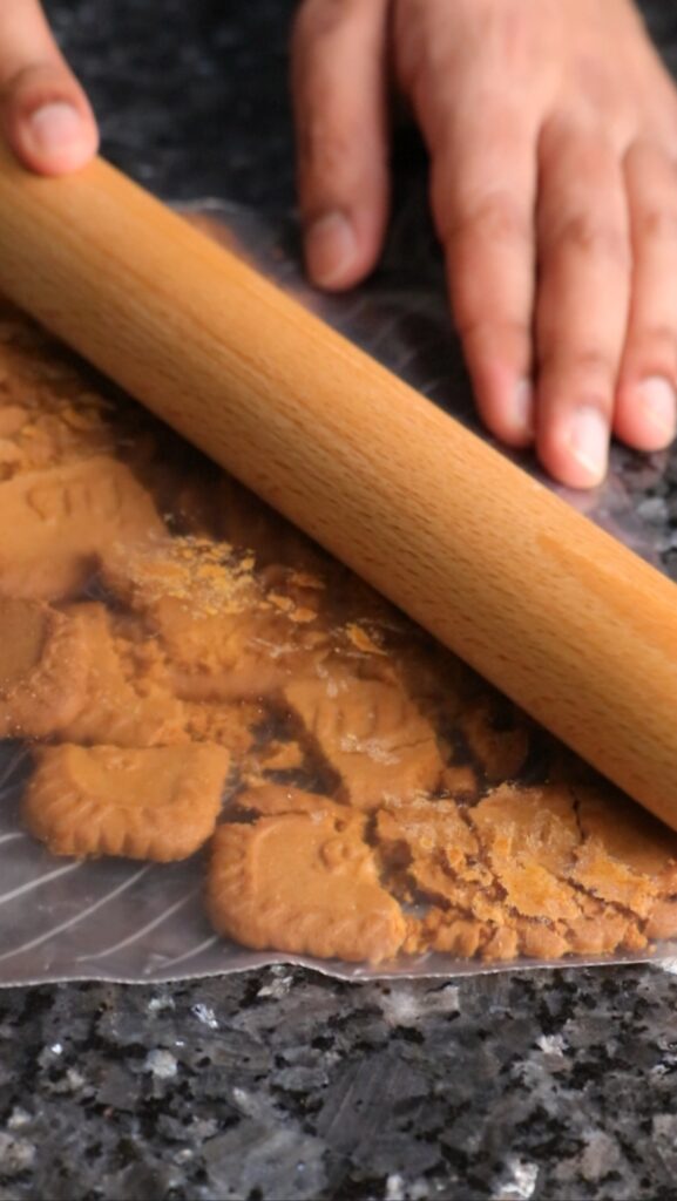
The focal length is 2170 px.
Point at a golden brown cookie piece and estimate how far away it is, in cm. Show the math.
Location: (127, 799)
Edges: (22, 806), (221, 796)
Apparent size = sqrt((221 - 22)^2 + (806 - 796)^2) = 199 px
Actual size ≈ 3.5 cm
Depth = focal length * actual size / apparent size = 2170 * 3.5 / 199 = 38.2 cm
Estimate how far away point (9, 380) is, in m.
0.45
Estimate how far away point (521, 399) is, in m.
0.46
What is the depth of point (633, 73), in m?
0.53
